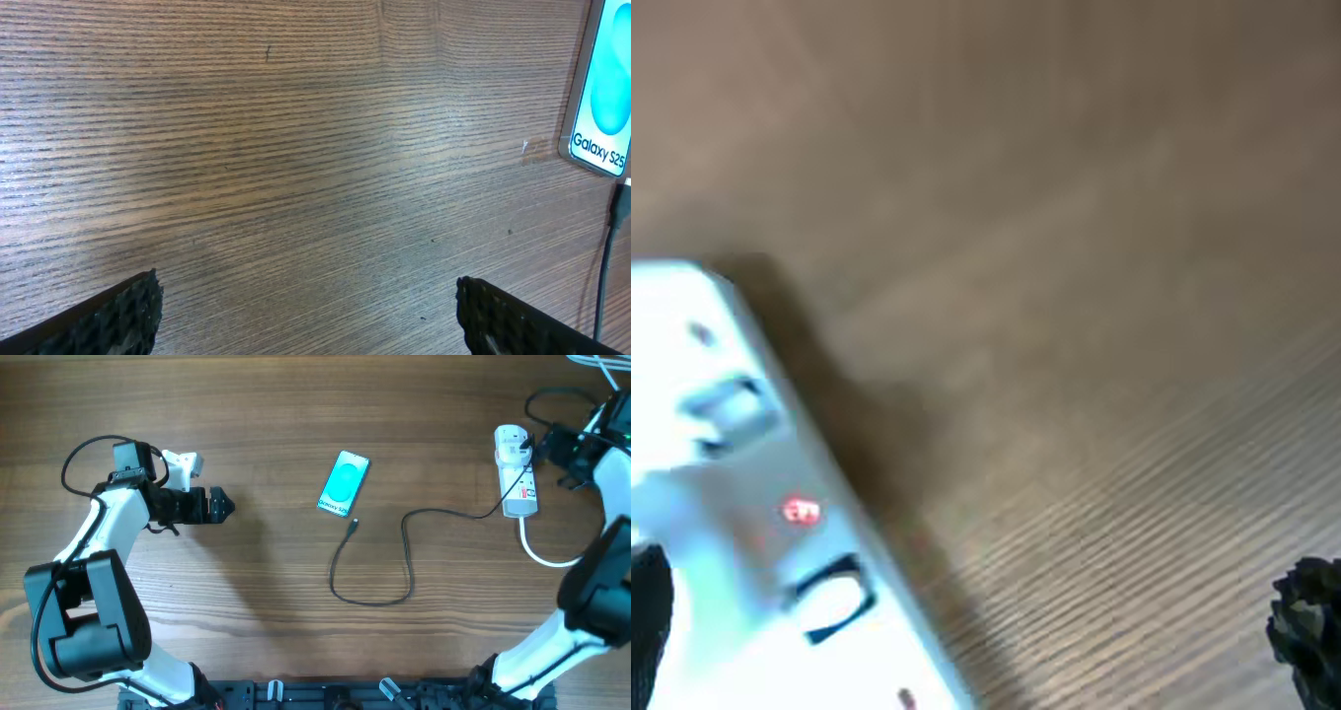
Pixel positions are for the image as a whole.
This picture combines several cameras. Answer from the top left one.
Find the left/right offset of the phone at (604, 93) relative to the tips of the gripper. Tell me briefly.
Should be 20.1 centimeters to the right.
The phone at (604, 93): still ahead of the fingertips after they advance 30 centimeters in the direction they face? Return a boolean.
False
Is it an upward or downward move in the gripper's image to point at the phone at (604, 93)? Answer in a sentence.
Shift up.
